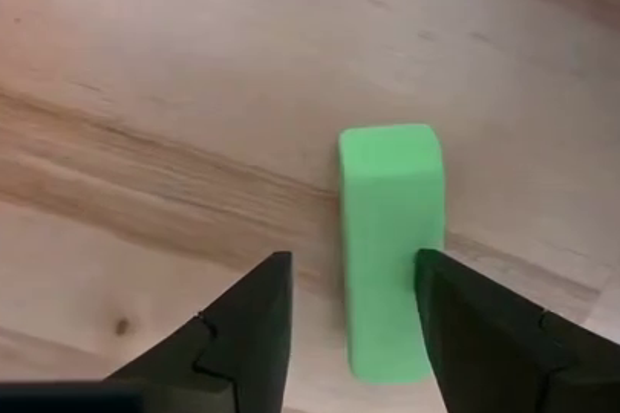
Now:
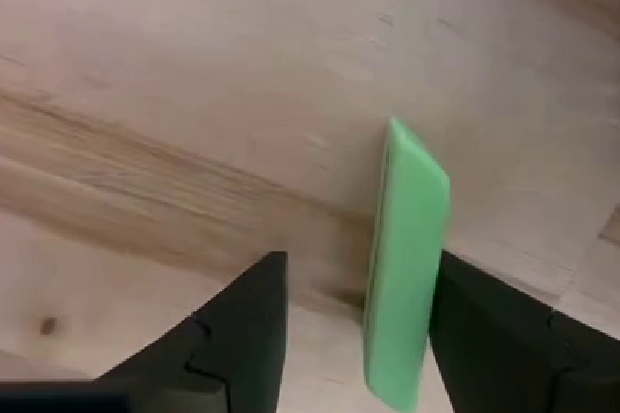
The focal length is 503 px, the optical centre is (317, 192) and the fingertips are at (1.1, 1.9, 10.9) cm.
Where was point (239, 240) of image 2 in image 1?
[291, 243]
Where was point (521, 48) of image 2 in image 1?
[553, 56]
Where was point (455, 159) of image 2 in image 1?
[487, 163]
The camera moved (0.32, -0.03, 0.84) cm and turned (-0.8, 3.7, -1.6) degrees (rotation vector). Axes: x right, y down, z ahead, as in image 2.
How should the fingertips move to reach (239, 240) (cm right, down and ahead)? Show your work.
In image 1: (291, 243)
Lens distortion: small
Corrected for the turn = (291, 243) rotated by (0.8, -3.7, 1.6) degrees = (257, 235)
Shift in x = 257 - 239 = 18 px
Pixels from centre = 257 - 317 = -60 px
Depth = (focal length * move right - pixels from centre * move ahead) / shift = (503 * 0.32 - (-60) * 0.84) / 18 = (160.96 - (-50.4)) / 18 = 211.36 / 18 = 11.7 cm
Right of the camera = (x - centre x) * depth / focal length = (239 - 317) * 11.7 / 503 = -1.8 cm
Down from the camera = (y - centre y) * depth / focal length = (240 - 192) * 11.7 / 503 = 1.1 cm
From the fingertips = (right, down, depth) - fingertips = (-1.8, 1.1, 11.7) - (1.1, 1.9, 10.9) = (-2.9, -0.8, 0.8) cm
Between the fingers? maybe
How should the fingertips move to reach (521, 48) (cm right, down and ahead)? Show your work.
In image 1: (553, 56)
Lens distortion: small
Corrected for the turn = (553, 56) rotated by (0.8, -3.7, 1.6) degrees = (519, 58)
Shift in y = 58 - 48 = 10 px
Pixels from centre = 58 - 192 = -134 px
Depth = (focal length * move down - pixels from centre * move ahead) / shift = (503 * (-0.03) - (-134) * 0.84) / 10 = (-15.09 - (-112.56)) / 10 = 97.47 / 10 = 9.7 cm
Right of the camera = (x - centre x) * depth / focal length = (521 - 317) * 9.7 / 503 = 3.9 cm
Down from the camera = (y - centre y) * depth / focal length = (48 - 192) * 9.7 / 503 = -2.8 cm
From the fingertips = (right, down, depth) - fingertips = (3.9, -2.8, 9.7) - (1.1, 1.9, 10.9) = (2.8, -4.7, -1.2) cm
Between the fingers? no
